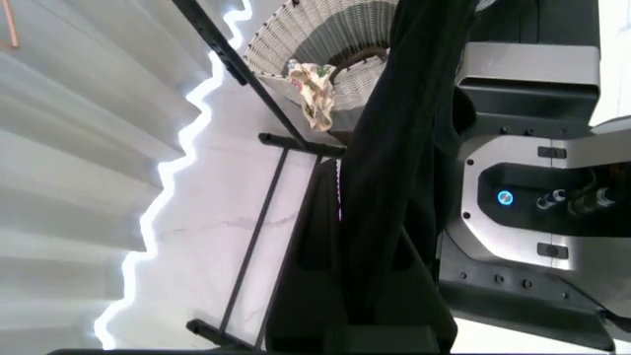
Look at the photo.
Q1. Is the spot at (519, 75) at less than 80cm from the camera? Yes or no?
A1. yes

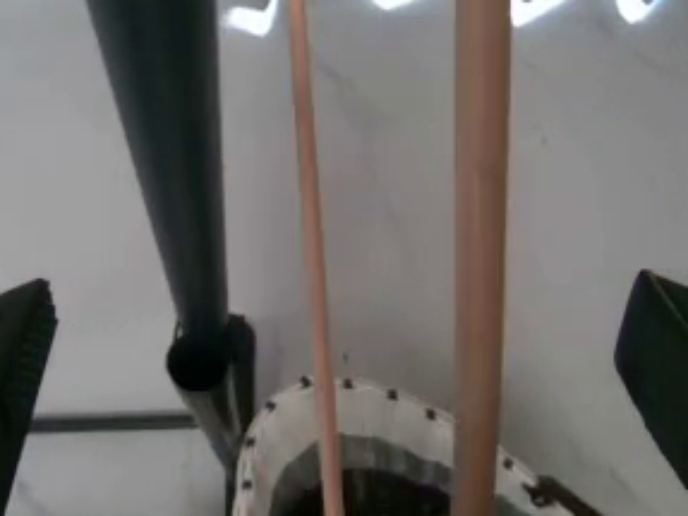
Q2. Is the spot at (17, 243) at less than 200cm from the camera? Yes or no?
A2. yes

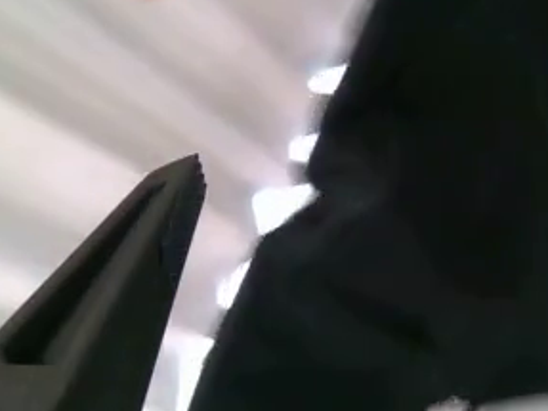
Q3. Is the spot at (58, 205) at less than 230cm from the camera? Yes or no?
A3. yes

